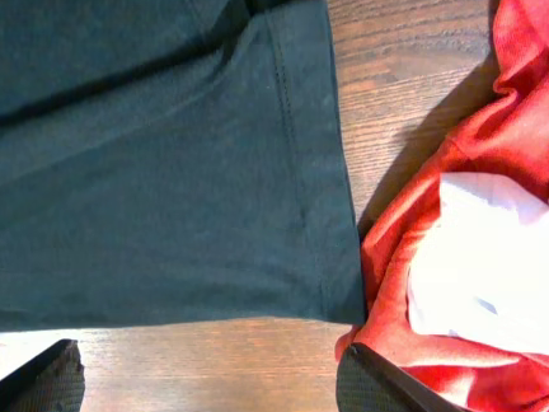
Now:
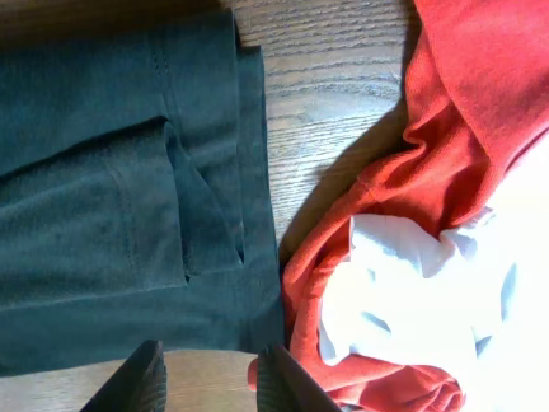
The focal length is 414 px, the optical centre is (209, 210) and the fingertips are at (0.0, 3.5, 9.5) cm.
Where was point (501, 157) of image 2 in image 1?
out of view
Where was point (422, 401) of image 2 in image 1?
[544, 402]
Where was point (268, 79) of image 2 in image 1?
[352, 41]
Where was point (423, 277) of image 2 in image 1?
[529, 241]
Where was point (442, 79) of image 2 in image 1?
[532, 20]
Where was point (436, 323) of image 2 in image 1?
out of view
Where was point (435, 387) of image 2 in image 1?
out of view
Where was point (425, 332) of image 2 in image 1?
[538, 313]
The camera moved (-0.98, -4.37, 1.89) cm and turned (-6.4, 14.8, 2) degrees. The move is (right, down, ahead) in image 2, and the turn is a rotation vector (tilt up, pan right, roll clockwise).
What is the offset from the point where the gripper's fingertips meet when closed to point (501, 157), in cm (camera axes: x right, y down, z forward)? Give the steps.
Match in image 1: out of view, so can't triangulate
Depth ≈ 16.0 cm
Right of the camera = (x − centre x) × depth ÷ focal length = (501 − 209) × 16.0 ÷ 414 = 11.3 cm
Down from the camera = (y − centre y) × depth ÷ focal length = (157 − 210) × 16.0 ÷ 414 = -2.0 cm
From the fingertips = (right, down, depth) − fingertips = (11.3, -2.0, 16.0) − (0.0, 3.5, 9.5) = (11.3, -5.5, 6.5) cm
Would closing now pinch that exact spot? no
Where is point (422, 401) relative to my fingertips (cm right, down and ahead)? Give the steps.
Match in image 1: (544, 402)
Lens distortion: small
With the camera's turn undone = (544, 402) rotated by (6.4, -14.8, -2) degrees = (391, 317)
Disparity in y = 317 − 401 = -84 px
Pixels from centre = 317 − 210 = 107 px
Depth = (focal length × move down − pixels from centre × move ahead) ÷ disparity = (414 × (-4.37) − 107 × 1.89) ÷ (-84) = (-1809.18 − 202.23) ÷ (-84) = -2011.41 ÷ (-84) = 23.9 cm
Right of the camera = (x − centre x) × depth ÷ focal length = (422 − 209) × 23.9 ÷ 414 = 12.3 cm
Down from the camera = (y − centre y) × depth ÷ focal length = (401 − 210) × 23.9 ÷ 414 = 11.0 cm
From the fingertips = (right, down, depth) − fingertips = (12.3, 11.0, 23.9) − (0.0, 3.5, 9.5) = (12.3, 7.5, 14.4) cm
Would closing now pinch that exact spot? no
